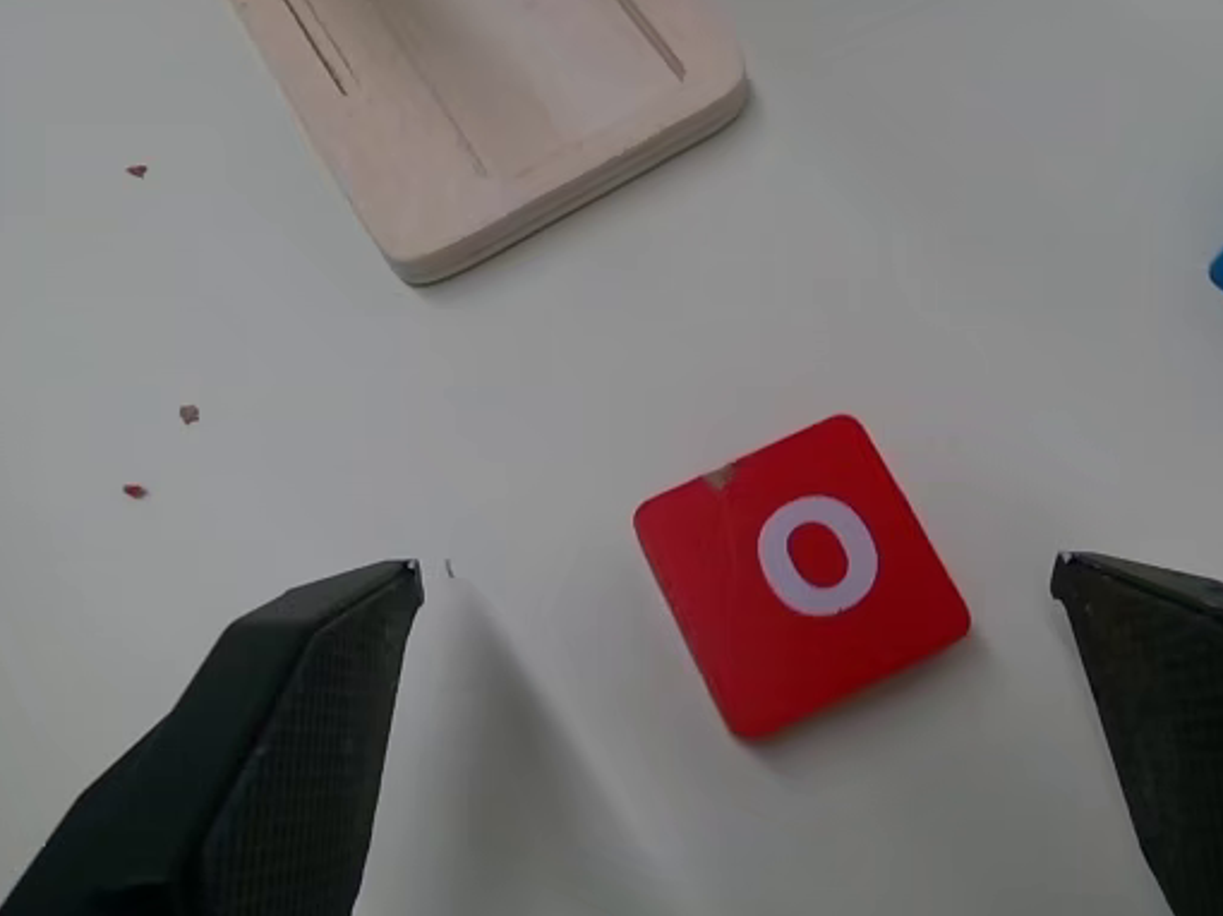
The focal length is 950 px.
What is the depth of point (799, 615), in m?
0.100
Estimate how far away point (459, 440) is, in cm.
11.5
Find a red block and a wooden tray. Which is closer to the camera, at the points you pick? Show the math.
Red block: at (806, 583), depth ≈ 10.1 cm
Wooden tray: at (480, 75), depth ≈ 12.9 cm
Comparison: 10.1 < 12.9
Answer: red block
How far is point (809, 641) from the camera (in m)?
0.100
